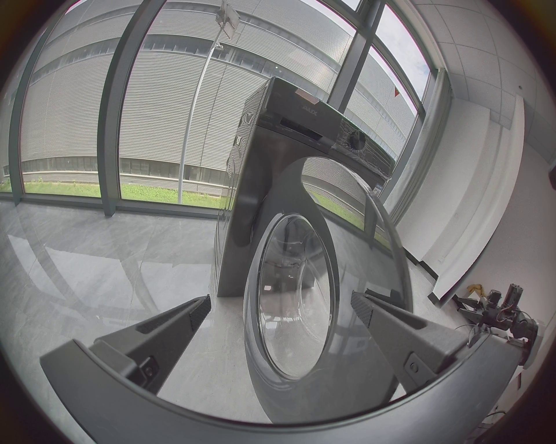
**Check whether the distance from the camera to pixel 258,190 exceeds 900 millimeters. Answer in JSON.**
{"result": false}

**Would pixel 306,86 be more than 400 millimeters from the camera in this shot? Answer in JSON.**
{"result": true}

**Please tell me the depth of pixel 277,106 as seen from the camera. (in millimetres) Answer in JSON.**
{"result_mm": 277}

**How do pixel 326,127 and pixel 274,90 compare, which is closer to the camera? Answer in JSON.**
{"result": "pixel 274,90"}

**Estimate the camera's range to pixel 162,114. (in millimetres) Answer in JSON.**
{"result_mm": 665}

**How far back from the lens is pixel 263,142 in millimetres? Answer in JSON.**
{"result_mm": 324}

